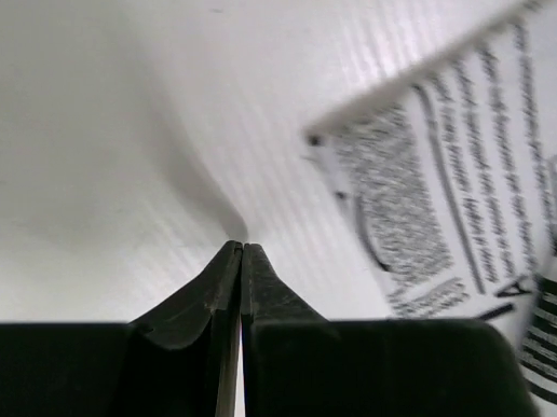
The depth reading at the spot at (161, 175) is 13.7 centimetres.
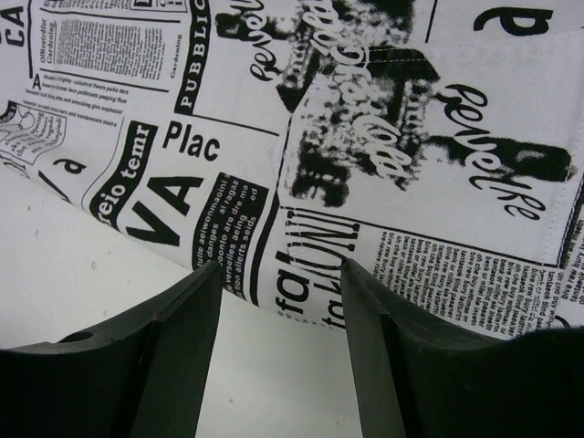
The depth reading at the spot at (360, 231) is 20.3 centimetres.
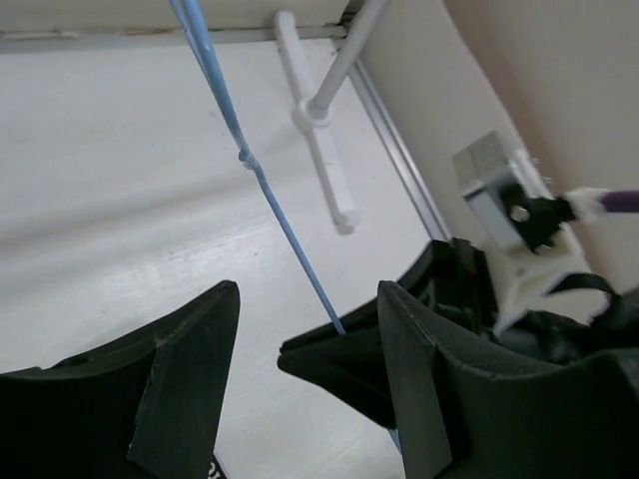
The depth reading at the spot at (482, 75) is 59.1 centimetres.
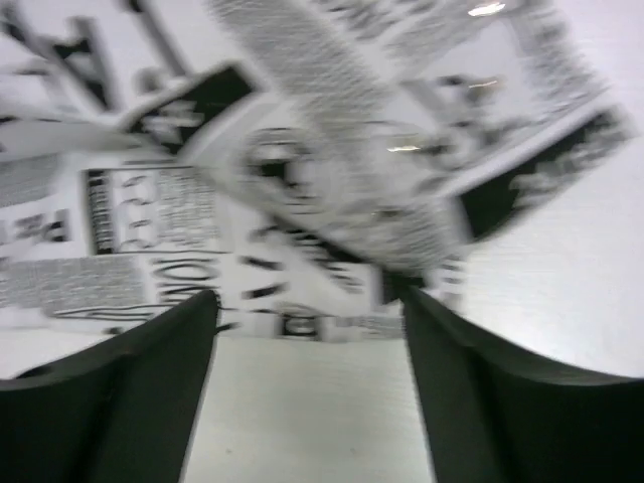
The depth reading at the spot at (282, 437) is 26.1 centimetres.
